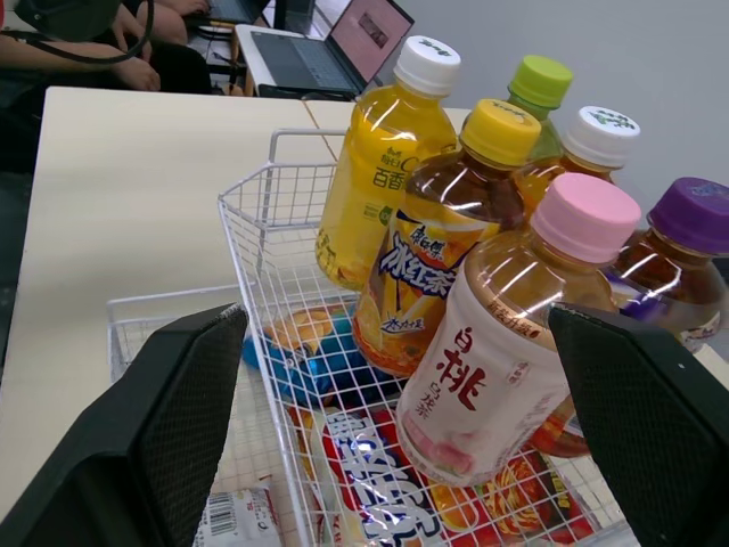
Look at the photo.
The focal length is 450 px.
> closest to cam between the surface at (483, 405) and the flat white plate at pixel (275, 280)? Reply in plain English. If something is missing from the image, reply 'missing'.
missing
